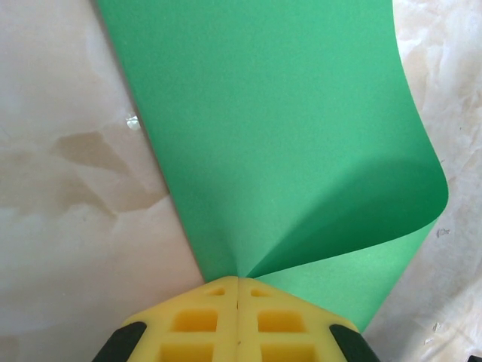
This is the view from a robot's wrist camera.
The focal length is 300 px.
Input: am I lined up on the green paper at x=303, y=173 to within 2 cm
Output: No.
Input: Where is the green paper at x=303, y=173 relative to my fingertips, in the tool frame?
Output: 2.2 cm to the right; 3.1 cm up; 2.2 cm forward.
